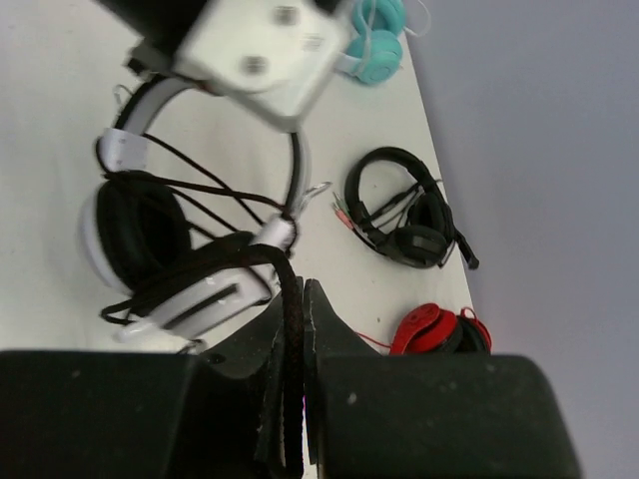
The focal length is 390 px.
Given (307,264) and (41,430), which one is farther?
(307,264)

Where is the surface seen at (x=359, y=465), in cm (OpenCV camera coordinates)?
(0.3, 1.7, 2.9)

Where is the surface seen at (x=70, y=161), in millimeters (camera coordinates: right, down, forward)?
(-255, -86, 395)

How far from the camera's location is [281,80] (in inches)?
5.34

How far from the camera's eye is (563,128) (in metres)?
0.54

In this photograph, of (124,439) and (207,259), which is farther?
(207,259)

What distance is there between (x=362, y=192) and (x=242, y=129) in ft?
0.66

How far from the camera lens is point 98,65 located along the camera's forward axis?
431mm

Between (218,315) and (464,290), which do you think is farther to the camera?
(464,290)

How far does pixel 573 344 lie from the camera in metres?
0.55

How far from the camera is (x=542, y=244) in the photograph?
579 millimetres

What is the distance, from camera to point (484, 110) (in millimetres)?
640

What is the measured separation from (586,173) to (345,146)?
1.097 feet

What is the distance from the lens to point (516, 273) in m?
0.62

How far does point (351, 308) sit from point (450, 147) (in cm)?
36.4

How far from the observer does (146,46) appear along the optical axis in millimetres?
201

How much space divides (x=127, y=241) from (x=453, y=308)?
533 millimetres

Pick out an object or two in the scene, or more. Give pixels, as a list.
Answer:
- braided cable [286, 261]
